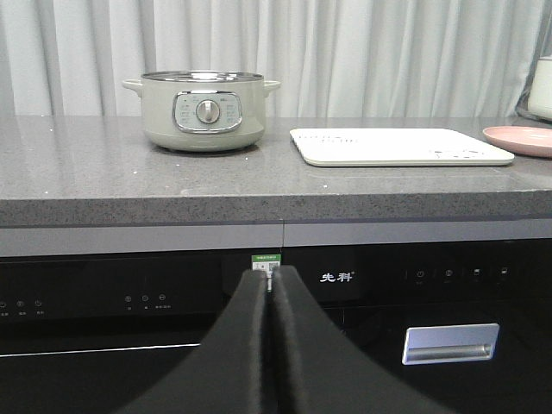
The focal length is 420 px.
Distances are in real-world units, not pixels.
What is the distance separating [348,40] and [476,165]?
0.549 m

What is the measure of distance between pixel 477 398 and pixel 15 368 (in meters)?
0.778

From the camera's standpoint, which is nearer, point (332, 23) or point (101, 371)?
point (101, 371)

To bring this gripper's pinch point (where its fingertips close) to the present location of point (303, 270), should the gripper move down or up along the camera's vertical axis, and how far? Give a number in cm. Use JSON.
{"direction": "down", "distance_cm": 9.6}

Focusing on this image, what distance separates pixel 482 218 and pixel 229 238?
0.382 meters

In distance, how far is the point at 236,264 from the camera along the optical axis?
2.099 feet

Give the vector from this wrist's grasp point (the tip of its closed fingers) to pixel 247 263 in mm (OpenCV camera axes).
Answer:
(-29, 83, 521)

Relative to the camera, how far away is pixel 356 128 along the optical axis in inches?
41.76

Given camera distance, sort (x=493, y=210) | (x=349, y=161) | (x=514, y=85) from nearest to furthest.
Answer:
(x=493, y=210)
(x=349, y=161)
(x=514, y=85)

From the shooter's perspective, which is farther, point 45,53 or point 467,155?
point 45,53

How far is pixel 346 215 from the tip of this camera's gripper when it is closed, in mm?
508

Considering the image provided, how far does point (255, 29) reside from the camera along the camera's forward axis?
1.127 meters

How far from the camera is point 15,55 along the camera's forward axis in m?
1.096

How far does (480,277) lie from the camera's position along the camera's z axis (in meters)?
0.691

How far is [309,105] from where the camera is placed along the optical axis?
119.6 centimetres

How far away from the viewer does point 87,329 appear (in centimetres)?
64.5

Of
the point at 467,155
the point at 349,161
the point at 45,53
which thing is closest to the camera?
the point at 349,161

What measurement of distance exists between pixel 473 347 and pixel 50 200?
71.0 cm

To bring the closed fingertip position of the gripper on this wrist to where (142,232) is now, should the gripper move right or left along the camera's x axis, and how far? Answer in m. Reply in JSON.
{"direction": "left", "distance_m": 0.174}

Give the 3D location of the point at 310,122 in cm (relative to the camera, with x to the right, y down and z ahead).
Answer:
(11.6, -17.7, 112.9)

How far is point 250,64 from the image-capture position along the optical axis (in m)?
1.164

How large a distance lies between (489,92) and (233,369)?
1365 mm

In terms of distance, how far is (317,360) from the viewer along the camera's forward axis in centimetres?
7.3

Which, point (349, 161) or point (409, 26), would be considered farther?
point (409, 26)

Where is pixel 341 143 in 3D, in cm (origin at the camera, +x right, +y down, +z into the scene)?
(15.6, -9.3, 88.0)

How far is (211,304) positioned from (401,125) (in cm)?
71.3

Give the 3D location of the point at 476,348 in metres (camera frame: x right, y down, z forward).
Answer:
(0.361, 0.273, 0.738)
